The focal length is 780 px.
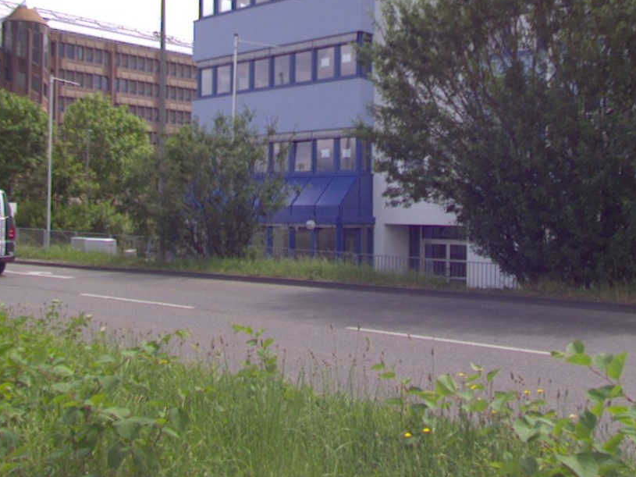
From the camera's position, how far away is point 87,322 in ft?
34.8

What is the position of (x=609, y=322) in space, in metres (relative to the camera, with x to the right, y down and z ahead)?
(3.81, 1.06, 10.19)

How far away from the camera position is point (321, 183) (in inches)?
1219

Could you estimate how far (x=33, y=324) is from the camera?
10460 millimetres

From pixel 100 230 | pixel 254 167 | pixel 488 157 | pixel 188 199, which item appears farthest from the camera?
pixel 100 230

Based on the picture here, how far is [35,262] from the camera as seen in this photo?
54.2ft

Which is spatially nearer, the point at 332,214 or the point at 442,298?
the point at 442,298

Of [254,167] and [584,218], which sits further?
[254,167]

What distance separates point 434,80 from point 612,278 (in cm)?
423

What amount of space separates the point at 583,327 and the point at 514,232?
9.42ft

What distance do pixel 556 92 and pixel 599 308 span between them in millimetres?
4197

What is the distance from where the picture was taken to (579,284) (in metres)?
12.7

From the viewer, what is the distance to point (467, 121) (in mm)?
15057

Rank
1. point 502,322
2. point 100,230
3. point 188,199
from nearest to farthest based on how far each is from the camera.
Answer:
1. point 502,322
2. point 188,199
3. point 100,230

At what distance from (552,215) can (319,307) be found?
152 inches

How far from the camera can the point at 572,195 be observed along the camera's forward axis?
11.7 metres

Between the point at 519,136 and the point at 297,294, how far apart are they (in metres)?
4.75

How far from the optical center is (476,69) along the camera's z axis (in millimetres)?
14753

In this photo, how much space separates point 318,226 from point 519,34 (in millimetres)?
16985

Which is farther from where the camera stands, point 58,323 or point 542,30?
point 542,30

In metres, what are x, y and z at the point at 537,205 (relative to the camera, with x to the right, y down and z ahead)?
(3.44, -0.51, 12.11)

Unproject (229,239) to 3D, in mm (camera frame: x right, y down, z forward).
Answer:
(-2138, 0, 18846)

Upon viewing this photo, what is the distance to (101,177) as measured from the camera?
61.5 meters
